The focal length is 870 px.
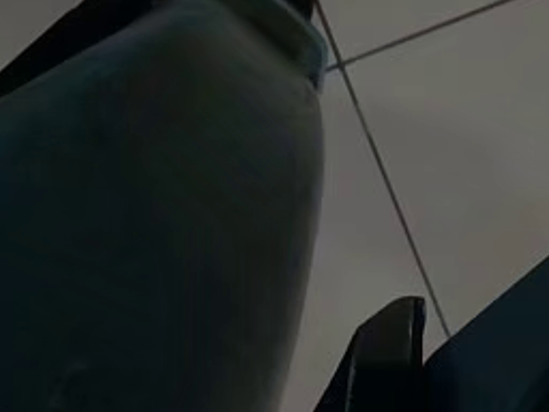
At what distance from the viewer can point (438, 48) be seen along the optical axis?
62.4 cm

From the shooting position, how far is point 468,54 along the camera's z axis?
0.62 meters

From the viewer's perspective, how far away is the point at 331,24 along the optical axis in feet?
2.03

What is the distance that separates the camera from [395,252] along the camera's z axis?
66.6cm

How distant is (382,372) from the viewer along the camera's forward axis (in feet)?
0.29

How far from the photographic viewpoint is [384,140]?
0.64 m

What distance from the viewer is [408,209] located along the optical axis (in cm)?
65.5

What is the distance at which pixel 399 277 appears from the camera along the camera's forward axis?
671 millimetres
